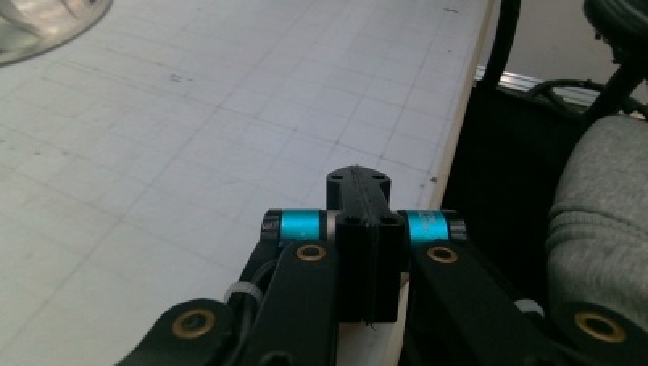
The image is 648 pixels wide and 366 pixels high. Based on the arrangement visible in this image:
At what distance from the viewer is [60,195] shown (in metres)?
0.162

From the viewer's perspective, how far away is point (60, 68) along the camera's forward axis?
222mm

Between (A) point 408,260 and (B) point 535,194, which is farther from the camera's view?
(B) point 535,194

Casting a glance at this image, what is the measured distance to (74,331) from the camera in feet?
0.415

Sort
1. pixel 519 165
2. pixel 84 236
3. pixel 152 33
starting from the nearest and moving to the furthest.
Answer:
pixel 84 236 < pixel 152 33 < pixel 519 165

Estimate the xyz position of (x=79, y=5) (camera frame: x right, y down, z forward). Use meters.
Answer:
(-0.188, -0.137, 0.262)

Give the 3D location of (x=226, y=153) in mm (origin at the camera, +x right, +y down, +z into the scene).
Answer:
(-50, -15, 178)

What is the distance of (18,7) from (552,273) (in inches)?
15.67

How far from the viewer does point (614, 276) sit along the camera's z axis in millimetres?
155

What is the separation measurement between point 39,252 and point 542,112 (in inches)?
14.30

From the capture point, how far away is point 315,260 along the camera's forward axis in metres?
0.065

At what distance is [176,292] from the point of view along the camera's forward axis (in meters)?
0.135

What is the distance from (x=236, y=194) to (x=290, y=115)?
0.058 meters

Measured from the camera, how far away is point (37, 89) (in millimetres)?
209

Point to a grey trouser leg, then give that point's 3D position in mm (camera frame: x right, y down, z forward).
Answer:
[608,212], at (151, 15, 185)

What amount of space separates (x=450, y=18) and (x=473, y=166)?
0.375 feet

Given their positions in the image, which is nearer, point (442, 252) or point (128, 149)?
point (442, 252)

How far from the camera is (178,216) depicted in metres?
0.156
